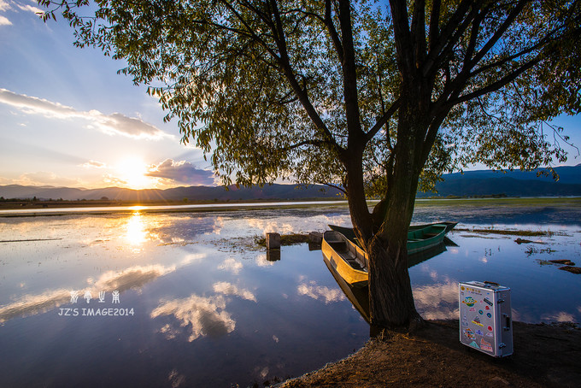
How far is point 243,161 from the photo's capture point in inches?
319

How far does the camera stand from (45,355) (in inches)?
273

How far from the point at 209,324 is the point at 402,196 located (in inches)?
286

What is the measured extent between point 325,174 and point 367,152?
7.35 feet

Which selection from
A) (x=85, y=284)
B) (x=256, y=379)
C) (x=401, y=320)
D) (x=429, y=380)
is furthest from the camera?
(x=85, y=284)

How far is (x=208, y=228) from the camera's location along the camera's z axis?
32000mm

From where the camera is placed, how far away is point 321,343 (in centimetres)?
738

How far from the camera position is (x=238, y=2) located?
8617mm

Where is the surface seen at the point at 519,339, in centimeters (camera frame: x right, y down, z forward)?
(548, 349, 631)

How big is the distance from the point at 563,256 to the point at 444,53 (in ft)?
55.2

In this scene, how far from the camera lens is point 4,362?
6.56 meters

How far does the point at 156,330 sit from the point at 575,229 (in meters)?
36.2

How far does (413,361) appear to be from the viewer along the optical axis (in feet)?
17.9

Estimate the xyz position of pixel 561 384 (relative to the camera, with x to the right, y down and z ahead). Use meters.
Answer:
(4.61, 3.23, 4.48)

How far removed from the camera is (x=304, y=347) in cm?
721

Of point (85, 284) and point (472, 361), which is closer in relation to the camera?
point (472, 361)

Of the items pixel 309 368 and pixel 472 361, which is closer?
pixel 472 361

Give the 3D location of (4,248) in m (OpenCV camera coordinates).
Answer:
(-21.98, 4.17, 20.23)

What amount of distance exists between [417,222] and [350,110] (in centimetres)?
2973

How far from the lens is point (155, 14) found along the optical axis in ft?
22.7

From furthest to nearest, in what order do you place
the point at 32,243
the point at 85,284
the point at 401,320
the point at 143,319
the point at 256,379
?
the point at 32,243
the point at 85,284
the point at 143,319
the point at 401,320
the point at 256,379

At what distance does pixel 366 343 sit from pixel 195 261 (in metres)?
12.7
